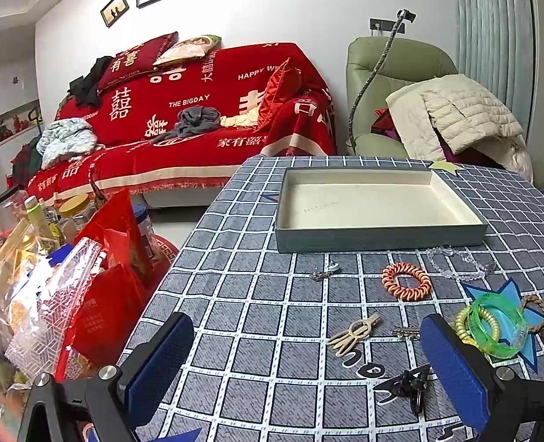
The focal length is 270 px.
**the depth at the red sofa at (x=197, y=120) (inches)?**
56.8 inches

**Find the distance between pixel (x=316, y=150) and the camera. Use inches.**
43.2 inches

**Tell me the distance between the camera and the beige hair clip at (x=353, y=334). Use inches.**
8.6 inches

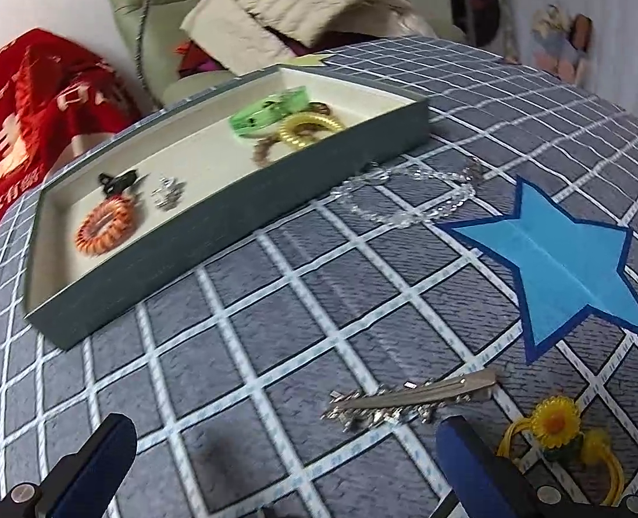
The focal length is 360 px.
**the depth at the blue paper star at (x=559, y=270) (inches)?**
6.0 inches

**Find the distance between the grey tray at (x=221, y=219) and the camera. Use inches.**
7.4 inches

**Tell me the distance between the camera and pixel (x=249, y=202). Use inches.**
7.6 inches

